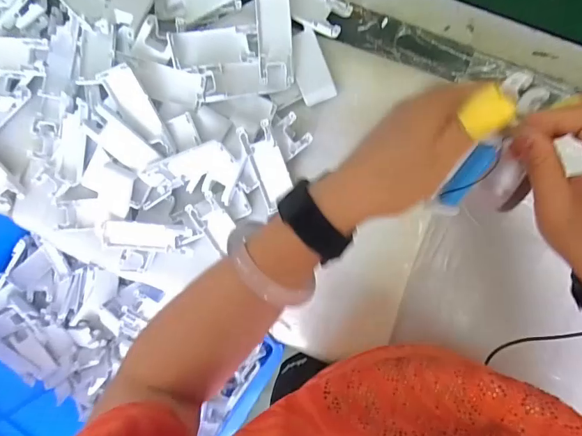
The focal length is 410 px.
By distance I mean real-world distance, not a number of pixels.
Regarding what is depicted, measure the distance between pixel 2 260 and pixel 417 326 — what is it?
741 millimetres

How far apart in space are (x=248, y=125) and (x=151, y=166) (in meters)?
0.119

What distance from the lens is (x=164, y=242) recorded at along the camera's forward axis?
0.510 meters

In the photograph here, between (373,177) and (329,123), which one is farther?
(329,123)

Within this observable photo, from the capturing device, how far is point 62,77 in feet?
1.704

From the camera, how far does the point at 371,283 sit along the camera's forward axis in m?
0.483

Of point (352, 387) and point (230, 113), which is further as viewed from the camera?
point (230, 113)

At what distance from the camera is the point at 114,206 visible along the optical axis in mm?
497

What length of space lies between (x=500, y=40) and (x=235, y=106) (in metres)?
0.310

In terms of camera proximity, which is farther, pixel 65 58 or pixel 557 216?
pixel 65 58

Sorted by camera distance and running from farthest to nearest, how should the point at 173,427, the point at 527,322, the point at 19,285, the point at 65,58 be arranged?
1. the point at 19,285
2. the point at 65,58
3. the point at 527,322
4. the point at 173,427

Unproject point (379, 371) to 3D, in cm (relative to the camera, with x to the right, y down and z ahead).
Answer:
(5.7, 9.8, 25.6)

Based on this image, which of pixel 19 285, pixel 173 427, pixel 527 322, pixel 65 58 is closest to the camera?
pixel 173 427

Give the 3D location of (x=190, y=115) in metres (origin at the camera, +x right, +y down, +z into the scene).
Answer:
(-0.112, -0.116, 0.467)

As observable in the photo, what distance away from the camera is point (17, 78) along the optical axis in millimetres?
518

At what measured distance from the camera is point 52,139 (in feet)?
1.777

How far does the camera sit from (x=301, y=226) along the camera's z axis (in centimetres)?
26.6

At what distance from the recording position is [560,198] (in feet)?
0.803

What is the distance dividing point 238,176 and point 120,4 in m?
0.234

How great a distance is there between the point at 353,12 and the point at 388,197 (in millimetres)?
310

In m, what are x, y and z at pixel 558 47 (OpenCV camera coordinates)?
(0.292, -0.187, 0.423)

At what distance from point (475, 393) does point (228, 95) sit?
37.9cm
